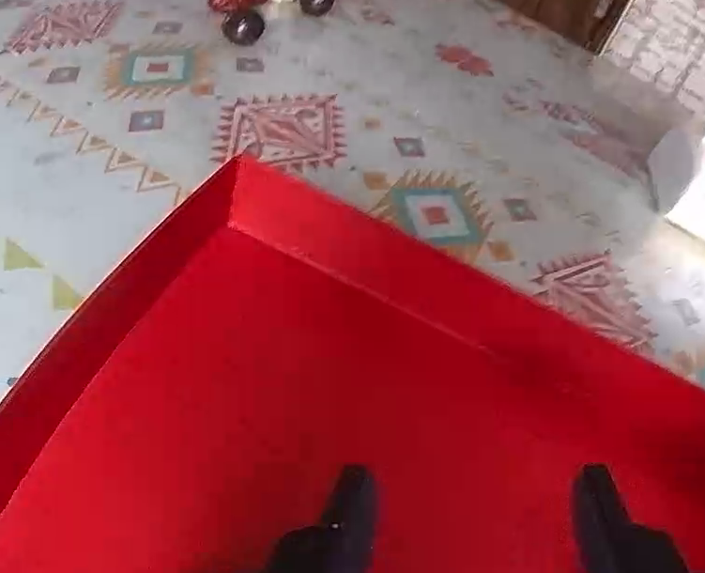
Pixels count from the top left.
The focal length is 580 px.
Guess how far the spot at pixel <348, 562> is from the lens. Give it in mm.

88 millimetres

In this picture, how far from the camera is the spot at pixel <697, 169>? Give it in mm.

324 millimetres

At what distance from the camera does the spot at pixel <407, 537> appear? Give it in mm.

164 millimetres

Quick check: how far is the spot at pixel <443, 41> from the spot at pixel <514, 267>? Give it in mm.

263 millimetres

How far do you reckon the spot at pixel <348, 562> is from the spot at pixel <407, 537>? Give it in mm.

84 millimetres

